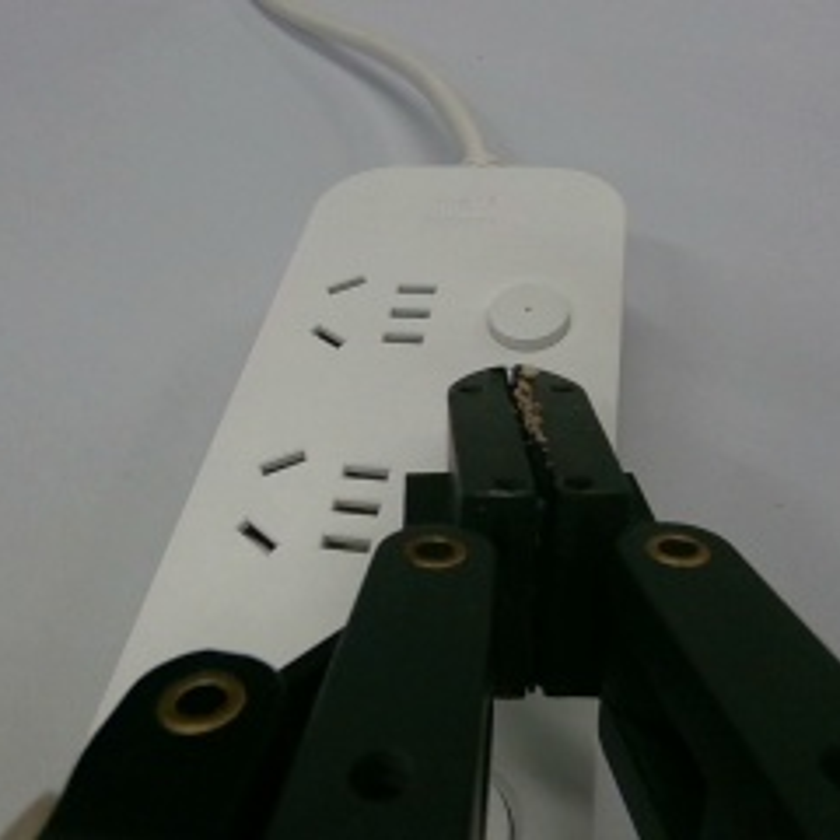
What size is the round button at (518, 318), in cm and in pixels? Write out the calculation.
True span ≈ 1.4 cm
Endpoints: (488, 318), (568, 318)
Span in pixels = 568 - 488 = 80 px
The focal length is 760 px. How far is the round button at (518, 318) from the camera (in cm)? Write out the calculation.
Distance = focal length × true span / span in pixels = 760 × 1.4 / 80 = 13.3 cm
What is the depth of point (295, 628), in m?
0.091
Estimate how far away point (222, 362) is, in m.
0.187
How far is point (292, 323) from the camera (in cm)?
14.6
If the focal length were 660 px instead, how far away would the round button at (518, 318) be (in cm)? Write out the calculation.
Distance = focal length × true span / span in pixels = 660 × 1.4 / 80 = 11.5 cm
